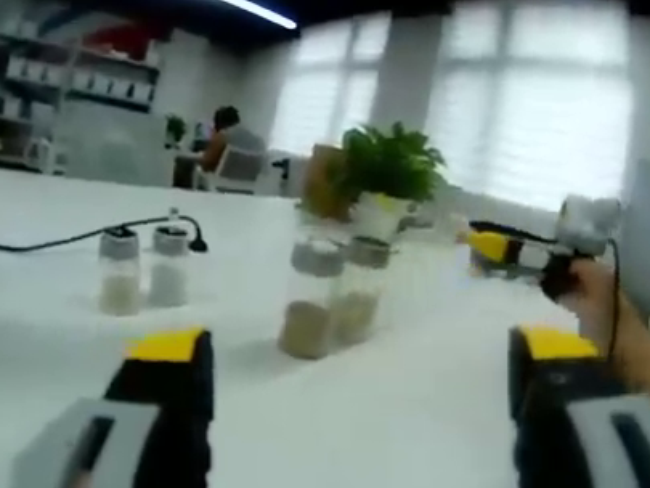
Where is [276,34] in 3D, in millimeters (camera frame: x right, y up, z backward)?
(-821, 3138, -4355)

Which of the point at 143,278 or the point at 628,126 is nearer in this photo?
the point at 143,278

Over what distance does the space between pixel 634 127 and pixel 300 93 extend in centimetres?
371.1

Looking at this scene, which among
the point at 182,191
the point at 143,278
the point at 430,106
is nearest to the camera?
the point at 143,278

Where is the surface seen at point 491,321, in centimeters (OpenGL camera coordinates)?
(27.7, -14.3, -51.1)

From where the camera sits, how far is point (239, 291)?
0.480m

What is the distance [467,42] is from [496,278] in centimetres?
251.9

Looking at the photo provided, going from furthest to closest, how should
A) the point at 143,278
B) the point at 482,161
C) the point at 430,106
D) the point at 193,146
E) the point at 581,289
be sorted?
1. the point at 193,146
2. the point at 430,106
3. the point at 482,161
4. the point at 143,278
5. the point at 581,289

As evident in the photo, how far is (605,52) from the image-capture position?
1.494 m

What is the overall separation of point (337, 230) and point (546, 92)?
2123 millimetres

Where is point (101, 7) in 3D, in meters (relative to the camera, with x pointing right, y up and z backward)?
(-3.514, 3.220, -3.201)

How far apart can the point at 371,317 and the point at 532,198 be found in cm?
226.6

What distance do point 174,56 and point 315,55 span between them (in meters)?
2.397

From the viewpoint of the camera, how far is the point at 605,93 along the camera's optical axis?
1.578 m

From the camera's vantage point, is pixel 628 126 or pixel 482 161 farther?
pixel 482 161

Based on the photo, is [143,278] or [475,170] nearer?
[143,278]

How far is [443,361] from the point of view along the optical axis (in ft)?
1.242

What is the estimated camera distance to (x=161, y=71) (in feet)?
13.794

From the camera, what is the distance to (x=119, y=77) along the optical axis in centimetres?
378.9

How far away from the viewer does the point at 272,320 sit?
421 mm

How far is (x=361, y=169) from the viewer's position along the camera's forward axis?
1048 millimetres

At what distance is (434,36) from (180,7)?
13.442 ft

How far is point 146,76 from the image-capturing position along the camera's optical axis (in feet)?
13.374
